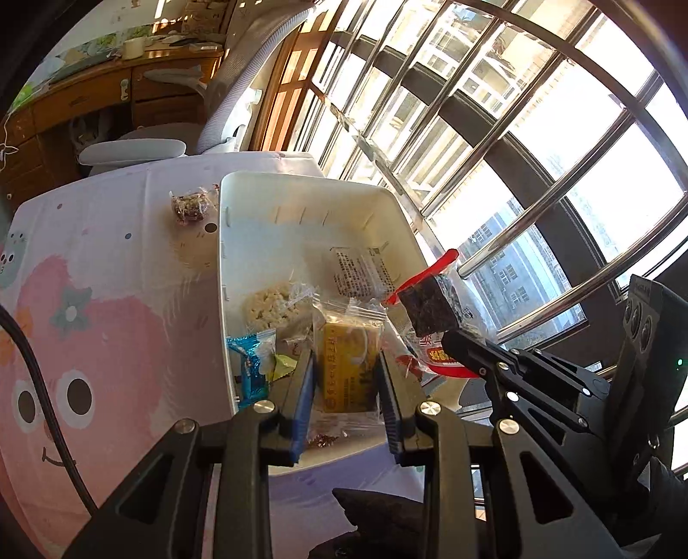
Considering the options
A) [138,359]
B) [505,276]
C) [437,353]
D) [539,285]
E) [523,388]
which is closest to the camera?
[523,388]

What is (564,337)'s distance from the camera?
0.27 metres

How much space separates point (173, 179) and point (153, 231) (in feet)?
0.37

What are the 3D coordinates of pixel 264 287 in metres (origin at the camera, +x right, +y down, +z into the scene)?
(-0.097, -0.006, 0.320)

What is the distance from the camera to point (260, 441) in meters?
0.06

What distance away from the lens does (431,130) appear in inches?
14.64

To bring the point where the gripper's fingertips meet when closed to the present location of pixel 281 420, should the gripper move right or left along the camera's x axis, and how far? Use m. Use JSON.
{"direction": "left", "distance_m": 0.018}

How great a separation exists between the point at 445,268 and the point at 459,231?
0.857 feet

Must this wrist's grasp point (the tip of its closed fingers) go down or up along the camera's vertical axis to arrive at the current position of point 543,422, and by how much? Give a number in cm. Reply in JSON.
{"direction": "down", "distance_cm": 2.8}

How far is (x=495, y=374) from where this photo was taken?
4.98 inches

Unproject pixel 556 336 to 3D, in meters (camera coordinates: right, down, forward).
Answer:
(0.307, 0.065, 0.284)

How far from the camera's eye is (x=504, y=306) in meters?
0.34

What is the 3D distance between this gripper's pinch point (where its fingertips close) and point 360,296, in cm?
18.2

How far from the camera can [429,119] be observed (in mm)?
355

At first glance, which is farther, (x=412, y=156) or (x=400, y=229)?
(x=412, y=156)

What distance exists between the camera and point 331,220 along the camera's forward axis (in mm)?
402

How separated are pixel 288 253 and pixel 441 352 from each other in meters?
0.25

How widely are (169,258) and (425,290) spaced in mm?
303

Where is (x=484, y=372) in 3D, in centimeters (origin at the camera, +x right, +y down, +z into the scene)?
(8.5, 4.8, 13.6)

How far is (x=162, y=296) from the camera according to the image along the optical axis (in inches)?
10.35

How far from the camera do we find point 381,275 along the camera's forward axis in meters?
0.33

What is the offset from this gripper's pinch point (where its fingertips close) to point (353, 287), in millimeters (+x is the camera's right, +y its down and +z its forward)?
(13, -39, 180)

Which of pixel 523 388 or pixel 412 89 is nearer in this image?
pixel 523 388

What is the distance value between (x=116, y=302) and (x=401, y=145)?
19.81 inches

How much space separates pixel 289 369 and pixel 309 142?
0.71m

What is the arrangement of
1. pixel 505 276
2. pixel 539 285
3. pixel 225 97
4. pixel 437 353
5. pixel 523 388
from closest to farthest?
pixel 523 388, pixel 437 353, pixel 539 285, pixel 505 276, pixel 225 97

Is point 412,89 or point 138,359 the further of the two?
point 412,89
